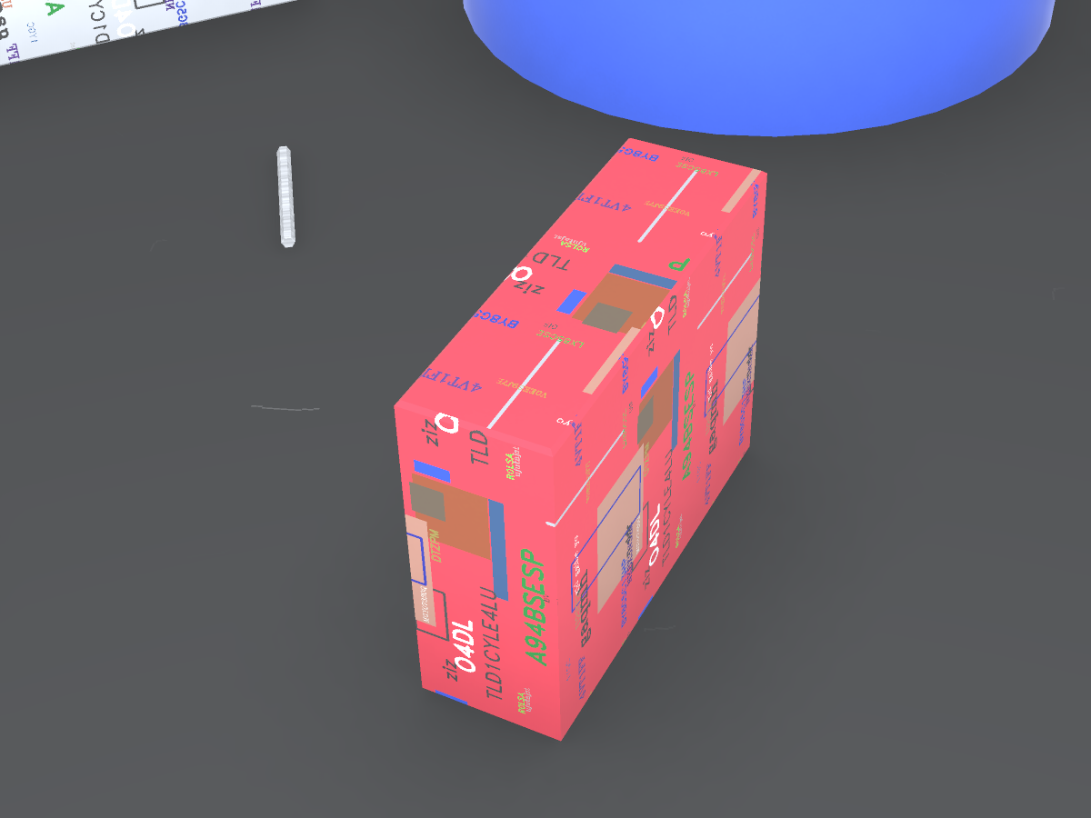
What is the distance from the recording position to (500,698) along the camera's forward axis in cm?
31.2

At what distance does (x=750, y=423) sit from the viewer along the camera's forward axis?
0.363 m

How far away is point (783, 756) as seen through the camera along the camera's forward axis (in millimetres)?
309

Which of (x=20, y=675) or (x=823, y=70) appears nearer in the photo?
(x=20, y=675)

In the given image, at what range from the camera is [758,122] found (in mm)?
454

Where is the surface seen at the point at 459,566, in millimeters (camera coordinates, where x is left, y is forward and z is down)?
(14, 296, 25)

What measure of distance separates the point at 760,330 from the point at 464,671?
0.121 metres

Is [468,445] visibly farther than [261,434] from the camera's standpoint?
No

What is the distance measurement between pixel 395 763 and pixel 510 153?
0.190 metres

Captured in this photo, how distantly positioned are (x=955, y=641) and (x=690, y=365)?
2.72 inches

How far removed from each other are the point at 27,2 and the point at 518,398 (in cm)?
26.6

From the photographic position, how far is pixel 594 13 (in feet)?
1.475

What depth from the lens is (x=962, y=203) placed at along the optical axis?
43.2 centimetres

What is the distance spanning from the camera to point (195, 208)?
17.25 inches

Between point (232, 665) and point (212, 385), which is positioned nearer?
point (232, 665)

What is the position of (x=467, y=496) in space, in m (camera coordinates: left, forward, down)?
(0.012, 0.284, 0.014)

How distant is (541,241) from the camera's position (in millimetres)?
310
